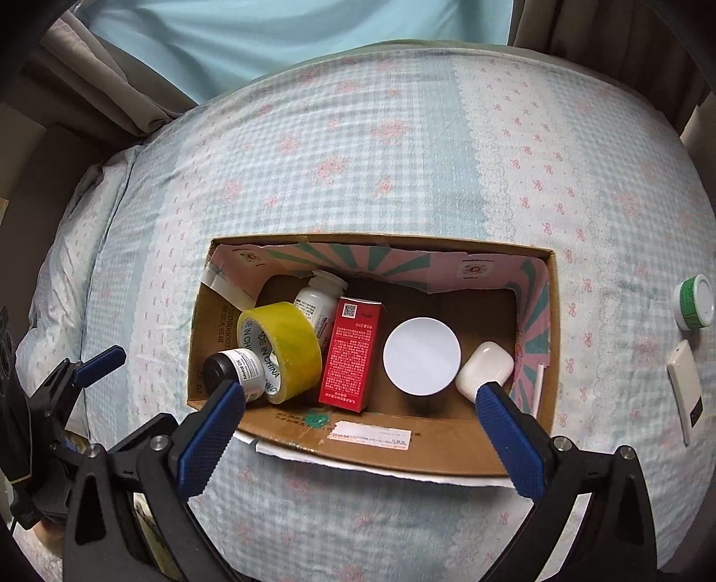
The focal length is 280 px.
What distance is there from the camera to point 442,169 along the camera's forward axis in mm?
295

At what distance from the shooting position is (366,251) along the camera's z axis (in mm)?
218

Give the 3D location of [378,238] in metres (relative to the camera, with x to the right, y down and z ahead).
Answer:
(0.015, -0.050, 0.201)

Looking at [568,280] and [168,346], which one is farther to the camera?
[168,346]

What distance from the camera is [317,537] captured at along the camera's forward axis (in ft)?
0.798

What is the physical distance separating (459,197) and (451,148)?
78 millimetres

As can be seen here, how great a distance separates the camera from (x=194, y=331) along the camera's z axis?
0.781ft

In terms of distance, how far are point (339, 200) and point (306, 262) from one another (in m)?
0.107

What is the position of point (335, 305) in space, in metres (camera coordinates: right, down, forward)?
(-0.022, 0.000, 0.269)

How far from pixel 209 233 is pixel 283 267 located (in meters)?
0.194

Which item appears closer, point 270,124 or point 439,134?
point 439,134

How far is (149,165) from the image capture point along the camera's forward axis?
1.713 feet

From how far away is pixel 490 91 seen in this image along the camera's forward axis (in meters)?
0.299

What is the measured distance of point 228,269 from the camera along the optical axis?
0.263 metres

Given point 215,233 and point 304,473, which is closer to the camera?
point 304,473

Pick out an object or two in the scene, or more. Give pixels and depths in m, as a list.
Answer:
- cardboard box (430, 452): 0.174 m
- red box (351, 354): 0.248 m

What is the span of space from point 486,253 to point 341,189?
212mm

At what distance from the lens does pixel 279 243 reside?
233 millimetres
